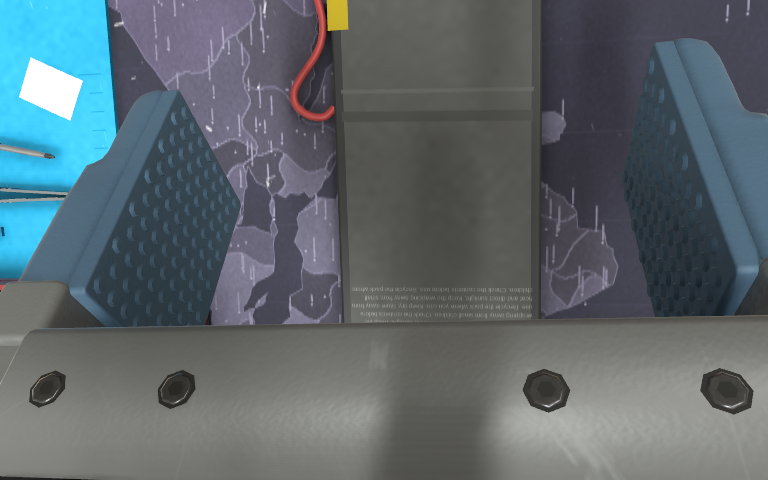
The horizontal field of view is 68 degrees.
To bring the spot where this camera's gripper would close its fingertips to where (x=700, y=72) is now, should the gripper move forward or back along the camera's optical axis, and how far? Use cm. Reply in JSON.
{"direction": "back", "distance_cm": 3.2}

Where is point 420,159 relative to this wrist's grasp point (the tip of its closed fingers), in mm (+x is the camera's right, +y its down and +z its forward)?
(8, -8, 95)

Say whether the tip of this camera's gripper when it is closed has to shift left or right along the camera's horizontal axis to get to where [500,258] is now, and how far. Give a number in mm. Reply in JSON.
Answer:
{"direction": "right", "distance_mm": 40}

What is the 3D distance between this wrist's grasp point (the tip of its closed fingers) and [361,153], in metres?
0.099

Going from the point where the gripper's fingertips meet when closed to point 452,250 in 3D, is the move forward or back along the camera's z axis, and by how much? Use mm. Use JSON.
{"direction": "forward", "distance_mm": 97}

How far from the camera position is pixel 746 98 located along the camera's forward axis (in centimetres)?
20.9

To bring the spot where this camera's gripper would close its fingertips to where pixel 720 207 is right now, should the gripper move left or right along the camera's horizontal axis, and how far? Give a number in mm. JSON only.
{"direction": "right", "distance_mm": 41}

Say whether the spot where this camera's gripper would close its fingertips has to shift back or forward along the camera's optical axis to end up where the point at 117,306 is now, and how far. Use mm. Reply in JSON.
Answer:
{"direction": "back", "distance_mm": 30}

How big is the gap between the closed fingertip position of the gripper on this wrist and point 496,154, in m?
0.098

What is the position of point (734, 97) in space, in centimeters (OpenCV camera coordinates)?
(5.7, -2.3, 9.4)

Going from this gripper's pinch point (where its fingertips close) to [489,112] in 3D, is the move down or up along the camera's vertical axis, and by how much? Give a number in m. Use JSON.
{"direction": "up", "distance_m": 0.025}

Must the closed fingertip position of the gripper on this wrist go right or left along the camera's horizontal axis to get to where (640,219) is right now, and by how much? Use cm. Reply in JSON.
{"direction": "right", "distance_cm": 4.6}

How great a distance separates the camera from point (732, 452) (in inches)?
2.15

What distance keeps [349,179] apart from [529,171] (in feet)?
0.230

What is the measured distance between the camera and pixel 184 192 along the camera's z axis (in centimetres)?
12.2

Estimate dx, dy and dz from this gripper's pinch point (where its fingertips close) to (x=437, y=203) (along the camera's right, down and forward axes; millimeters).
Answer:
(15, 9, 96)

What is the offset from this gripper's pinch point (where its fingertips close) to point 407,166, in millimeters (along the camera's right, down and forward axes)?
(3, -6, 96)

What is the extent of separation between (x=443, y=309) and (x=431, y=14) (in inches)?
4.49

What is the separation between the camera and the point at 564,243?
0.739 feet

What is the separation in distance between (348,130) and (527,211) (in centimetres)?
7.7
